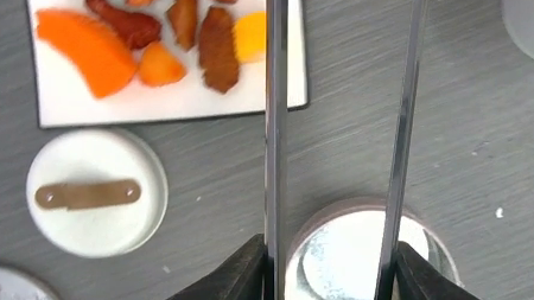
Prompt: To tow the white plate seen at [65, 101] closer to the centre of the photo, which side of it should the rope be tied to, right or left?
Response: right

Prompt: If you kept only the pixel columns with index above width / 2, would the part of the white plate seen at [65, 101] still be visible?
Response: no

